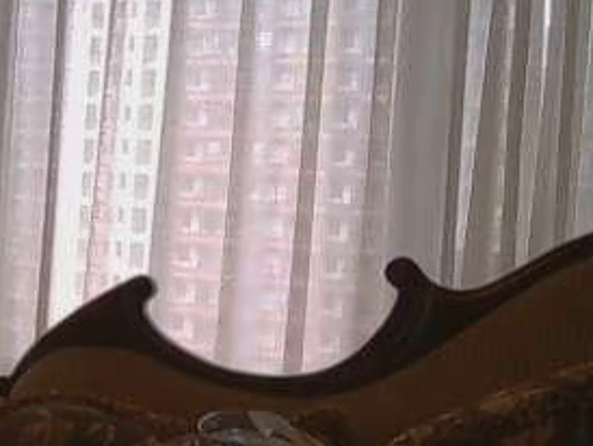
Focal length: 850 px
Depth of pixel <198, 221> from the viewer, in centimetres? 239.6
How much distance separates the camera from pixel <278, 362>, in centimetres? 233.4
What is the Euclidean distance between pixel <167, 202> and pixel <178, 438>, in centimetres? 103.3
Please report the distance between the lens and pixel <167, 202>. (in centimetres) 241.7
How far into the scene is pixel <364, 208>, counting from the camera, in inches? 91.2
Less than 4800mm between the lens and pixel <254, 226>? Yes.
